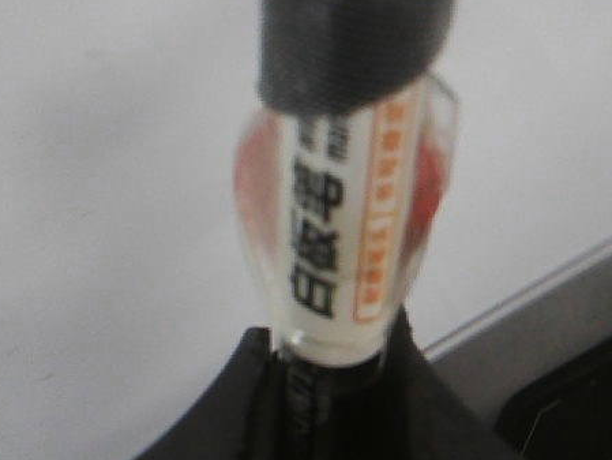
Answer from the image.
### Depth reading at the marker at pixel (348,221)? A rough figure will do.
86 millimeters

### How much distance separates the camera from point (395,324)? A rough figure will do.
112 millimeters

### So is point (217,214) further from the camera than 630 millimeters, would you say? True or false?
false

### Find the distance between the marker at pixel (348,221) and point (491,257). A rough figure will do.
280 millimeters

